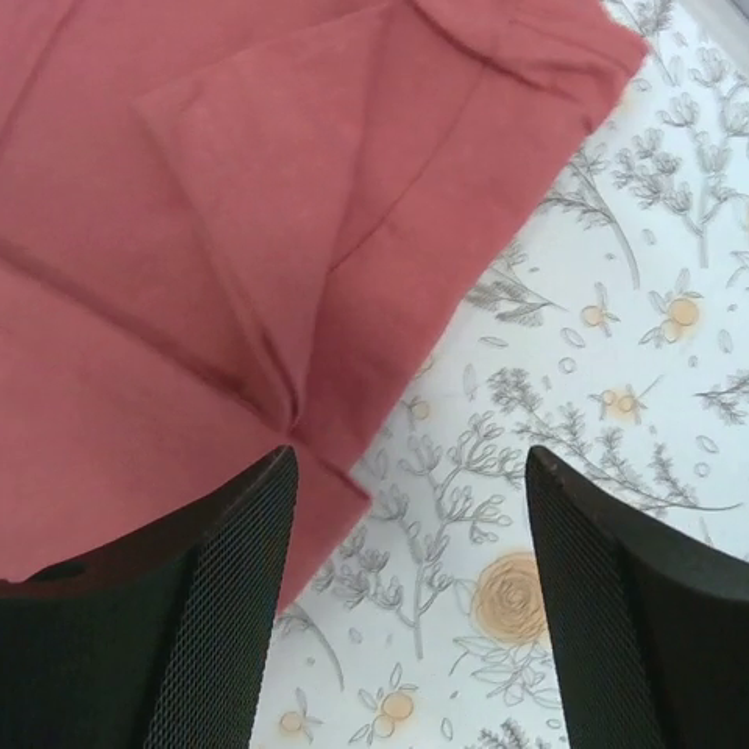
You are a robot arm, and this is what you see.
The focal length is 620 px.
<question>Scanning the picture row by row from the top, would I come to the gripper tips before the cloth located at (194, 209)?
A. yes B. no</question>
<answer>B</answer>
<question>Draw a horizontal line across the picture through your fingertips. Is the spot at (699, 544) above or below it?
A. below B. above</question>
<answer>A</answer>
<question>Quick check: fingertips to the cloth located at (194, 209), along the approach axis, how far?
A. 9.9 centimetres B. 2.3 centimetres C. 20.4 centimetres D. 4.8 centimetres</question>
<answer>A</answer>
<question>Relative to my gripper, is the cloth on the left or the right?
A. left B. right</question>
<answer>A</answer>
